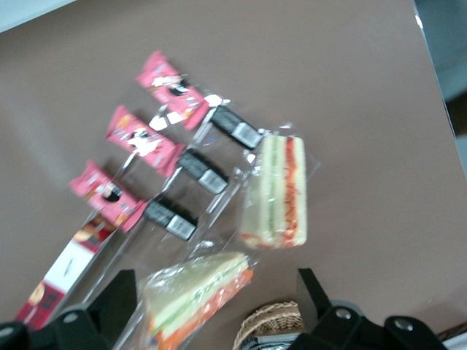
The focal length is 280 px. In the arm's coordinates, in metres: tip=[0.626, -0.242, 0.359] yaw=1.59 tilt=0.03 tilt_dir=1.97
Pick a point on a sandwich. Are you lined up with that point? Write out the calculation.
Sandwich: pixel (273, 224)
Spot straight below the gripper: (226, 181)
Gap right in the picture: about 0.050 m
Gap up in the picture: about -0.011 m
Picture right, in the arm's axes = (cos(yaw), sin(yaw)) = (cos(1.59), sin(1.59)) = (-0.019, 1.000)
Picture up, in the arm's axes = (-sin(yaw), cos(yaw)) = (-1.000, -0.019)
Move = gap right * picture right + gap up * picture up = 0.050 * (-0.019, 1.000) + (-0.011) * (-1.000, -0.019) = (0.010, 0.050) m
New position = tip + move = (0.626, -0.242) + (0.010, 0.050) = (0.636, -0.192) m
Distance to move = sqrt(0.010^2 + 0.050^2) = 0.051 m
Lined up (within 0.02 m)? 0.051 >= 0.02, so no
